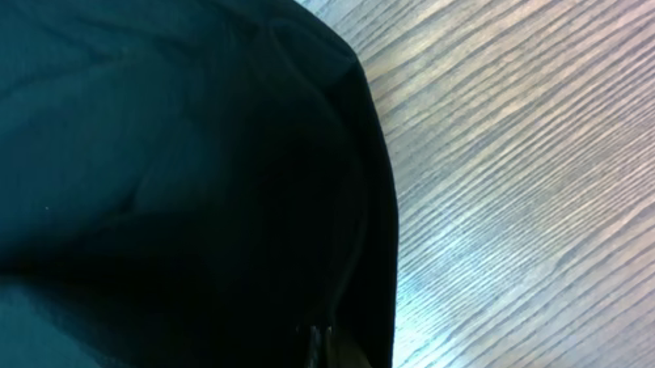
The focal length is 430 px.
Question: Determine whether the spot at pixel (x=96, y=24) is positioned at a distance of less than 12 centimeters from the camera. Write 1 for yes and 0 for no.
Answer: 0

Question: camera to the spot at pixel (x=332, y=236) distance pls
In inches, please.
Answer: 9.4 inches.

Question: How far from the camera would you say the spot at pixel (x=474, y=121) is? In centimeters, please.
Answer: 22.7 centimeters.

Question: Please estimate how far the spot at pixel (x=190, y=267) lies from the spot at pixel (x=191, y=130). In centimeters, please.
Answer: 7.7 centimeters.

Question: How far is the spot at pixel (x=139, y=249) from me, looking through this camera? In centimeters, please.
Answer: 23.0 centimeters.

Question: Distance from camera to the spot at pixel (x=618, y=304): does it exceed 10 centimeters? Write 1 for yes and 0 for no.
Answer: 1

